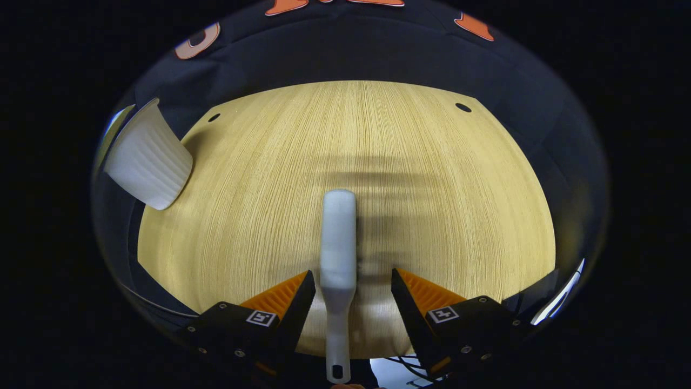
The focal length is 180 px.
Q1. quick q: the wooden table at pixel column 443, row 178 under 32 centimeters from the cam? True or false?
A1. True.

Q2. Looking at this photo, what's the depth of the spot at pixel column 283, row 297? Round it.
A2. 10 centimeters.

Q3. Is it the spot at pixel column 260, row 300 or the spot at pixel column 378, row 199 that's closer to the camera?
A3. The spot at pixel column 260, row 300.

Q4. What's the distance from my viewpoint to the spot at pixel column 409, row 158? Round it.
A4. 27 centimeters.

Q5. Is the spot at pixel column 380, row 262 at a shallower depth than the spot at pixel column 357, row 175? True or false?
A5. True.

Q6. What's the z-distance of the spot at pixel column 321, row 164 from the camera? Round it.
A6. 26 centimeters.

